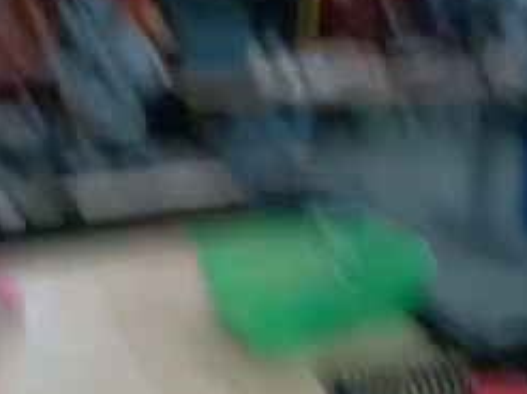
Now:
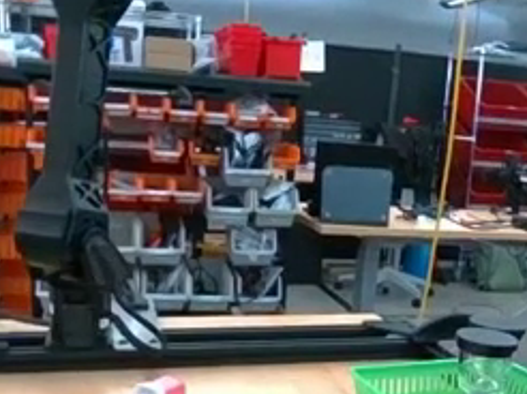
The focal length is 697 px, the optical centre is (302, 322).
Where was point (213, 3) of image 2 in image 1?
out of view
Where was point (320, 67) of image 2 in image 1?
out of view
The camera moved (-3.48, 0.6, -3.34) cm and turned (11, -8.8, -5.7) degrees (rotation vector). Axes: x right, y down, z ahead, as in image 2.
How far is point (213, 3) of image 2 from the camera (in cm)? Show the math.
Same point in image 1: out of view, so can't triangulate
Depth by eye ~ 471.1 cm
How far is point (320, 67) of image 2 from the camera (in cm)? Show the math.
Same point in image 1: out of view, so can't triangulate
Depth by eye ~ 441.4 cm
